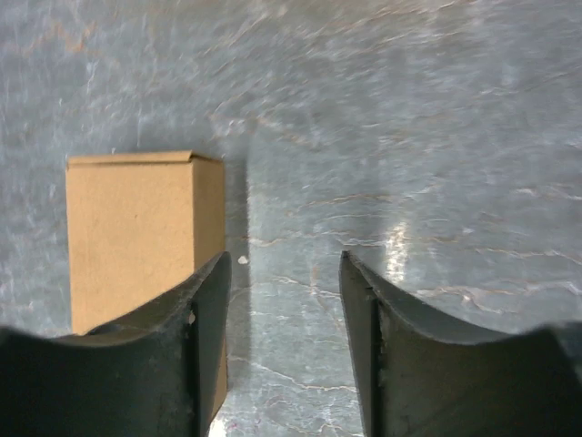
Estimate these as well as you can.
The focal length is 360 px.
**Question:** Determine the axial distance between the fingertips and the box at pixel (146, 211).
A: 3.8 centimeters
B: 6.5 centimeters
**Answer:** B: 6.5 centimeters

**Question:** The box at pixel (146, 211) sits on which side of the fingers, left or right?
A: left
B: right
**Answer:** A: left

